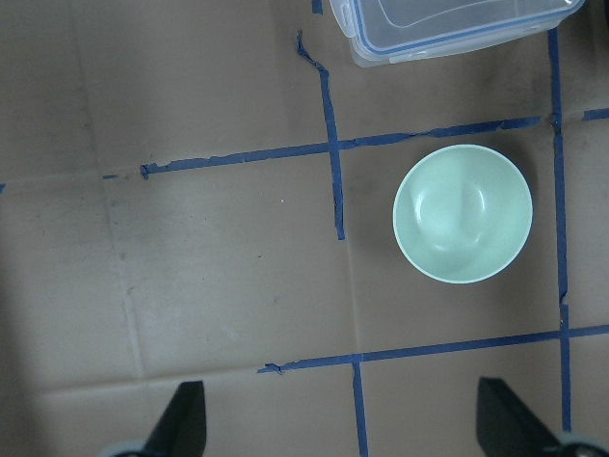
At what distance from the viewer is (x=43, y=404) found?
1.716 ft

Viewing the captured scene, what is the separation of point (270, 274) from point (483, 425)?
368mm

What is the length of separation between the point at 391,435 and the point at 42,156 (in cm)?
50.1

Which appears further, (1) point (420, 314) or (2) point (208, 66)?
(1) point (420, 314)

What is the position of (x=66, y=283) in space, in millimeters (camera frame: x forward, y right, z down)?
(501, -266, 62)

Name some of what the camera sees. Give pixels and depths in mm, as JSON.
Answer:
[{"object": "pale mint-green bowl", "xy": [463, 214], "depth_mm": 480}]

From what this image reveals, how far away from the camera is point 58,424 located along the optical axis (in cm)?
52.7

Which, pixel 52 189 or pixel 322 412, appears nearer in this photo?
pixel 52 189

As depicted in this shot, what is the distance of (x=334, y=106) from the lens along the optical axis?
469 mm

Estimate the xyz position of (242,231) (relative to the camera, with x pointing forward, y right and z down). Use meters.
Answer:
(0.489, -0.068, 0.004)

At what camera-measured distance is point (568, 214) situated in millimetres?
483

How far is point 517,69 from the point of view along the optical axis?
1.514 feet

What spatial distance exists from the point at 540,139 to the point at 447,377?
0.930ft

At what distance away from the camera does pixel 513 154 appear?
475 mm

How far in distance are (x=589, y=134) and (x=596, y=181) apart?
5.2cm

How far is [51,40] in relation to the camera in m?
0.463

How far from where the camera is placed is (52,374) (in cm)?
51.7

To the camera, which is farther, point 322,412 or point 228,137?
point 322,412
